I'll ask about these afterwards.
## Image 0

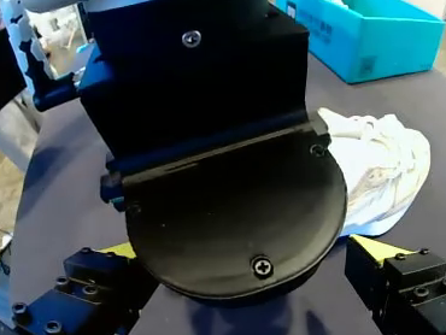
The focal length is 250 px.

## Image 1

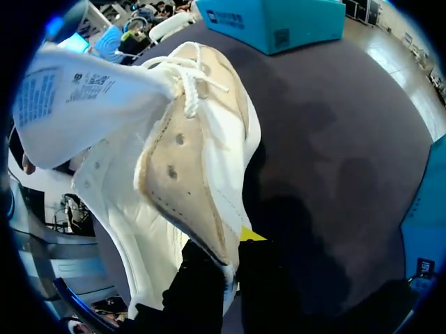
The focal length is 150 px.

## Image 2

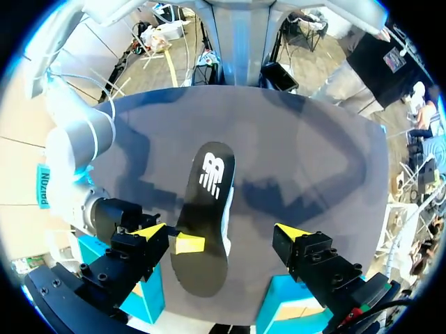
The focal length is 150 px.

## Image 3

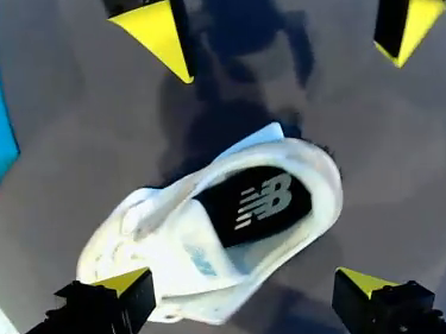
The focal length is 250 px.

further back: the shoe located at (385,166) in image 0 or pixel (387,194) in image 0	pixel (387,194) in image 0
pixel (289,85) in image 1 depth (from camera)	20.5 cm
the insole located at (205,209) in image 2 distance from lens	18.9 cm
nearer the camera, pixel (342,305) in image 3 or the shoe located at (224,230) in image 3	pixel (342,305) in image 3
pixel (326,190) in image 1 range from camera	15.8 cm
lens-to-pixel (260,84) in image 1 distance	21.8 cm
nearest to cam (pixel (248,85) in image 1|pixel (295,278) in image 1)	pixel (295,278) in image 1
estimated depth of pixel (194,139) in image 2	45.3 cm
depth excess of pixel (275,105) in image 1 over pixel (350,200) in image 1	5.7 cm
